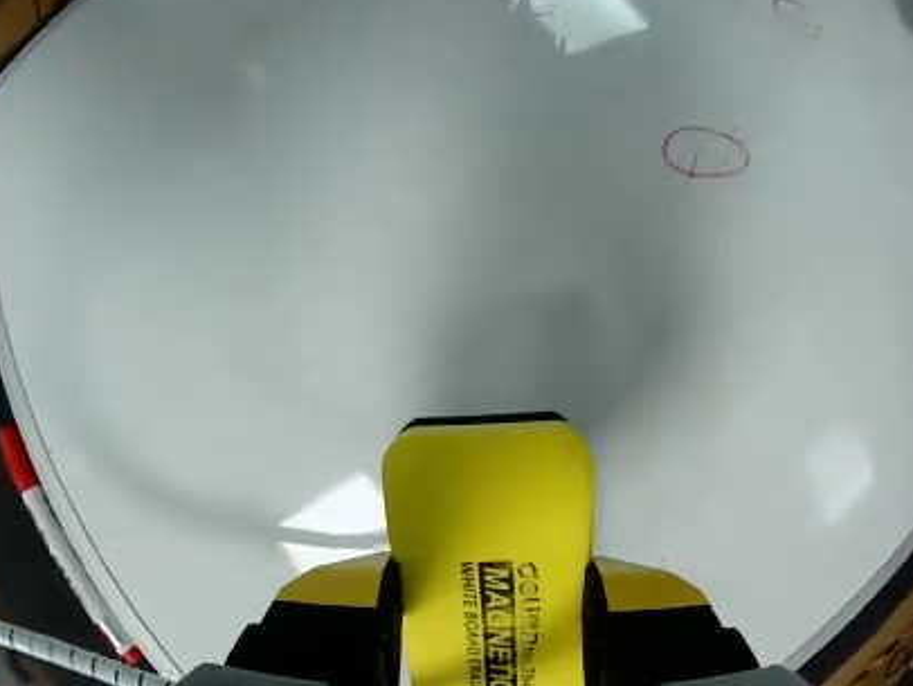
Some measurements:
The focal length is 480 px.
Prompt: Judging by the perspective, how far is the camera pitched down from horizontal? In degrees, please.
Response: 89 degrees

